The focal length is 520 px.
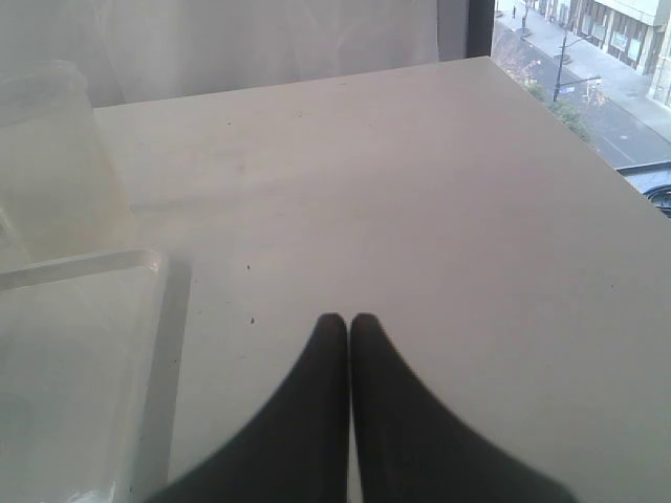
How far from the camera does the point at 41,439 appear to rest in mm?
299

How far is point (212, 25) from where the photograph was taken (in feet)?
2.518

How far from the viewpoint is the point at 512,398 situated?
11.54 inches

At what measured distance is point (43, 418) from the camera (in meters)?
0.311

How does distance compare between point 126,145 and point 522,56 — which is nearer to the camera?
point 126,145

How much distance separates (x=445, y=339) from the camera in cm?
33.4

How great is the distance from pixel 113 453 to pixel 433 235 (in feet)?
0.893

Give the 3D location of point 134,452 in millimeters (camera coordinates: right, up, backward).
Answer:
(-107, -122, -281)

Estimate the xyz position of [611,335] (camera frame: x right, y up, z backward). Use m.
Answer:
(0.172, -0.068, -0.323)

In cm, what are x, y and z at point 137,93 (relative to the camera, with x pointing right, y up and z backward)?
(-30.6, 20.6, -80.9)

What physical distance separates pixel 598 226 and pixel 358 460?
384mm

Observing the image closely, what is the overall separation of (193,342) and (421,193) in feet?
0.802

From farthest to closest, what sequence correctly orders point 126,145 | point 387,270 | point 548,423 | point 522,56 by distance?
point 522,56, point 126,145, point 387,270, point 548,423

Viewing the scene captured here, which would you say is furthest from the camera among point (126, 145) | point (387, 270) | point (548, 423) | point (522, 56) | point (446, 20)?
point (522, 56)

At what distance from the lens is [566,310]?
344mm

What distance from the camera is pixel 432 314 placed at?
0.352m

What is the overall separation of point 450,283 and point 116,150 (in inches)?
17.59

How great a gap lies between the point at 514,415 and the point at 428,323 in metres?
0.081

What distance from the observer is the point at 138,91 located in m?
0.807

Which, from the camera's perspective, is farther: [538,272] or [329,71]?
[329,71]

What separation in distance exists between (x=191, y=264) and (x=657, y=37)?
1.967m

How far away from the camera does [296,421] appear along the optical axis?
0.244 feet
